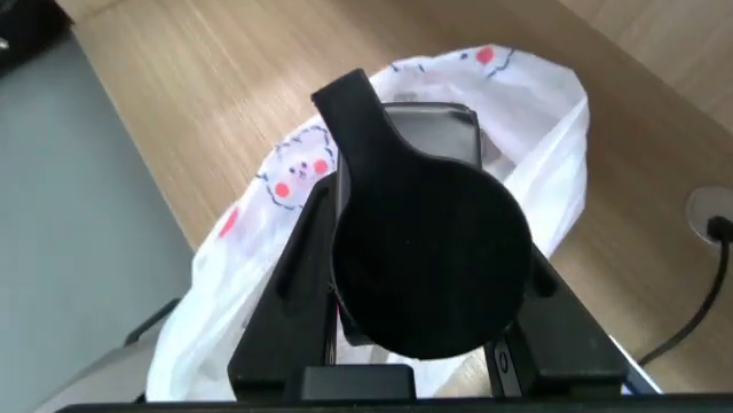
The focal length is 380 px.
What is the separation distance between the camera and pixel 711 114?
14.14 inches

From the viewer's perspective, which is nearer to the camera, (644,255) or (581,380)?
(581,380)

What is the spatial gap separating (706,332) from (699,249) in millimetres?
69

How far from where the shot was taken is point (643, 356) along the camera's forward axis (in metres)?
0.287

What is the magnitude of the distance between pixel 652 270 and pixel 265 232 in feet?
1.044

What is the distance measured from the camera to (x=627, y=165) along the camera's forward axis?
353 millimetres

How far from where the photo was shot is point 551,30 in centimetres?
42.1

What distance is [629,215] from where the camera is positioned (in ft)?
1.095

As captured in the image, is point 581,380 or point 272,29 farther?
point 272,29

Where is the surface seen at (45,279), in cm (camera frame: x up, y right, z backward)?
(-21.9, -91.6, -105.9)

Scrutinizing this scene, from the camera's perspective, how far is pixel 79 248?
108.0 cm

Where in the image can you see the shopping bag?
[521, 98]

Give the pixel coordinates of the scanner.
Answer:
(430, 252)

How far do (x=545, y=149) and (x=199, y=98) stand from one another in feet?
1.114

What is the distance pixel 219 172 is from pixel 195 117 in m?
0.074

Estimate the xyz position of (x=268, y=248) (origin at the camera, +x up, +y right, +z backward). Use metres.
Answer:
(-0.031, -0.067, -0.257)

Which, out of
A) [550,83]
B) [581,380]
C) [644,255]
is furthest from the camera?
[644,255]

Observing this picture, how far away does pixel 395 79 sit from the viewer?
0.304 metres

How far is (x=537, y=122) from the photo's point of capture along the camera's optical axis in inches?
11.05
